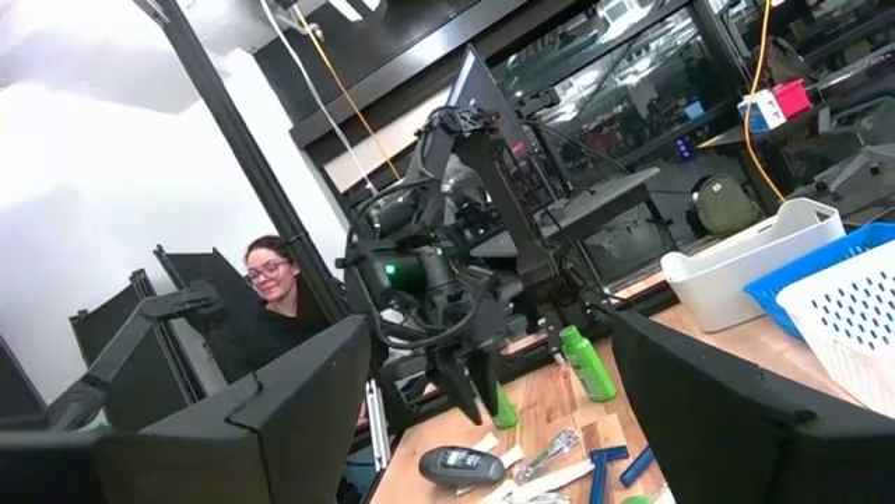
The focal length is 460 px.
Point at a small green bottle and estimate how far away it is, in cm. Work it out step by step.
Position in the image: (579, 352)
Opposite edges: (564, 328), (607, 400)
Size in the image = sqrt((607 - 564)**2 + (400 - 328)**2) = 84 px
Real size ~ 10.2 cm
Depth = focal length * real size / size in the image = 460 * 10.2 / 84 = 55.9 cm
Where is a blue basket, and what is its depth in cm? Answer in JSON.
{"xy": [834, 247], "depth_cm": 49.2}
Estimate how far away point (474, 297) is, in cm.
48.2
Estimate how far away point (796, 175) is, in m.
3.02
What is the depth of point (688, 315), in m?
0.65
